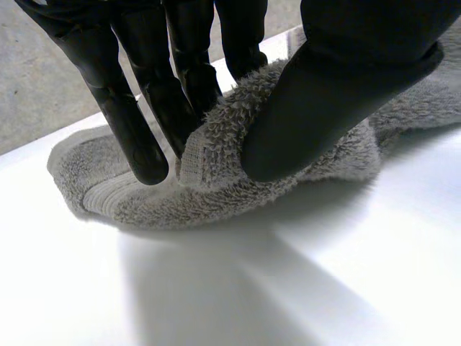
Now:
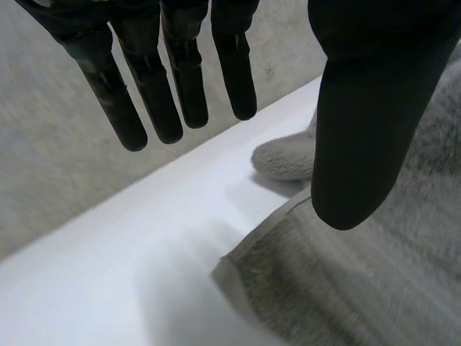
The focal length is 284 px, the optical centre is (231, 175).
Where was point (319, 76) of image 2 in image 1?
hidden
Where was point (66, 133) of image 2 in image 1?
out of view
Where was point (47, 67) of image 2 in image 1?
out of view
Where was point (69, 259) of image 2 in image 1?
out of view
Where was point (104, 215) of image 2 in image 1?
[8, 163]
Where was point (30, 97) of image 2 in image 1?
out of view
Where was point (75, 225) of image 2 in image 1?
out of view
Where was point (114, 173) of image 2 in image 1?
[24, 123]
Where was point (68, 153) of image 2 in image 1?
out of view
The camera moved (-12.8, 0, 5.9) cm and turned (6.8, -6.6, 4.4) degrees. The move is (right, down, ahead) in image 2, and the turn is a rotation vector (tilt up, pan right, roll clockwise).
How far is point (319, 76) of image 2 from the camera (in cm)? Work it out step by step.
Match in image 1: hidden, so can't triangulate
Estimated depth ≈ 78.5 cm
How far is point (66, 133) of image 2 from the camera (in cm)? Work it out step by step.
Match in image 1: out of view, so can't triangulate
Estimated depth ≈ 53.3 cm
